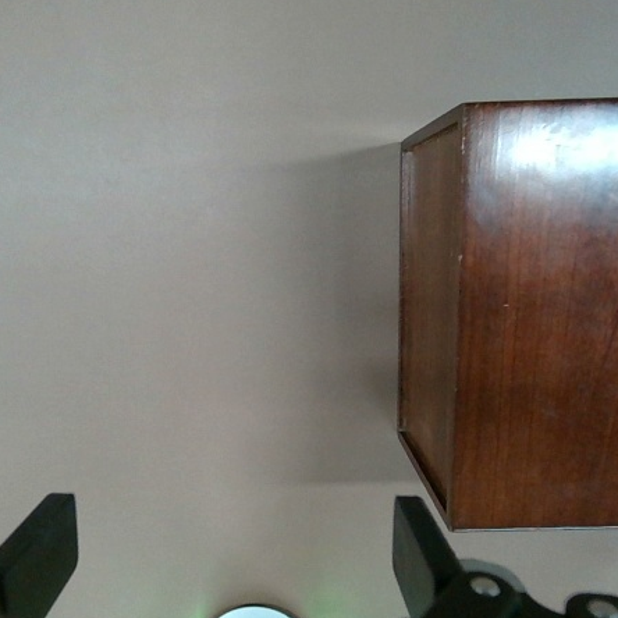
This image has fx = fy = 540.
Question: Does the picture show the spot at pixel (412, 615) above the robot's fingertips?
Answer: no

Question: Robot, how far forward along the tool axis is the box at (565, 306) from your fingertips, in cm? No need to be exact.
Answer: 26

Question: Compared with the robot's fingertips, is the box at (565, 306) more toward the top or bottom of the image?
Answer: top

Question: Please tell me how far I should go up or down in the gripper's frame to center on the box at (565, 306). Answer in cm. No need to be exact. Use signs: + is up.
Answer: 5

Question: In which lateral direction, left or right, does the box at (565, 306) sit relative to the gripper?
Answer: right

